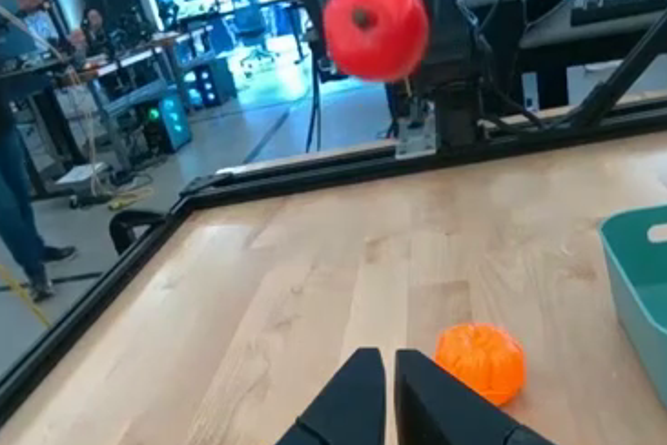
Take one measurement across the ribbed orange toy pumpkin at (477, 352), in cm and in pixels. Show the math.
Real size: about 5.1 cm
Edge pixels: (448, 331), (522, 385)
Size in the image = sqrt((522 - 448)^2 + (385 - 331)^2) = 92 px
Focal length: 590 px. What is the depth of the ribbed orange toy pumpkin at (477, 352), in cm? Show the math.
Depth = focal length * real size / size in the image = 590 * 5.1 / 92 = 32.7 cm
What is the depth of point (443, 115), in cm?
71.6
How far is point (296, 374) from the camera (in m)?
0.42
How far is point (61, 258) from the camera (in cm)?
336.4
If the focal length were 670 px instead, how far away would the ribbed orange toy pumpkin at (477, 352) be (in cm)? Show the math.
Depth = focal length * real size / size in the image = 670 * 5.1 / 92 = 37.1 cm
